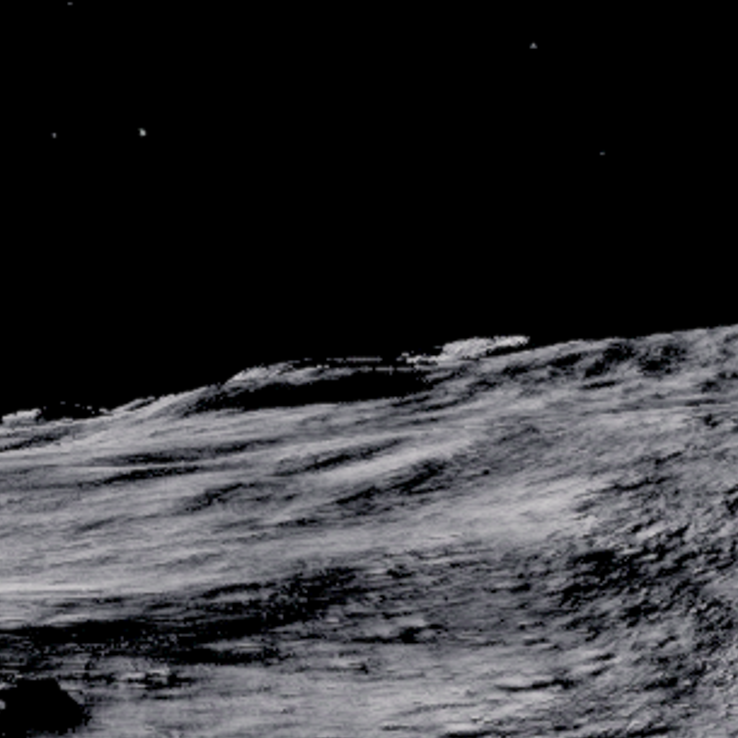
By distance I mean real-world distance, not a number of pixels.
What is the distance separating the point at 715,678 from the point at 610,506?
1080 inches

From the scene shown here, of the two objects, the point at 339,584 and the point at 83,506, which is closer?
the point at 339,584

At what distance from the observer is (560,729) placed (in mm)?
18944

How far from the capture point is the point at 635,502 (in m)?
50.7

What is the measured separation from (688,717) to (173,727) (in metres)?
13.5

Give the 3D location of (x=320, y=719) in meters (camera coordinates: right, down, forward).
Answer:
(-1.25, 9.21, 18.79)

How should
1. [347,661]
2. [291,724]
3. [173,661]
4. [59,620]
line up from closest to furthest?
[291,724] → [173,661] → [347,661] → [59,620]

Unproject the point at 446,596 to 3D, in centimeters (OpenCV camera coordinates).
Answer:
(333, 1008, 3259)

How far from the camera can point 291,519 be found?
53.8 metres

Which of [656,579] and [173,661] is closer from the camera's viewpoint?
[173,661]

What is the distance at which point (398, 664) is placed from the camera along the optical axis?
24.3 meters

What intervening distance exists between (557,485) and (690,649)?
34.1m

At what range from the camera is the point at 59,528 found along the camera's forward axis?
54.5 metres

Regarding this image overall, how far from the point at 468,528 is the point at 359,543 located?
7216mm

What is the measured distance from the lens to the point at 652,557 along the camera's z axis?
122ft

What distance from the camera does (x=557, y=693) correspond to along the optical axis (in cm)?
2197

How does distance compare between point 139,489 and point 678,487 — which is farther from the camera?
point 139,489

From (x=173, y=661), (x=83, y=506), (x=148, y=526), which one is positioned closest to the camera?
(x=173, y=661)

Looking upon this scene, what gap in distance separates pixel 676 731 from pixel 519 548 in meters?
22.2

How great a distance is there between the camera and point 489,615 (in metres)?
29.8

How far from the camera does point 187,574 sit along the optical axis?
36640 millimetres

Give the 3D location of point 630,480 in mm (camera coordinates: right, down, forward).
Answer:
(19217, 8851, 58167)

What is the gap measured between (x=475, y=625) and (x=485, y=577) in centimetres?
700
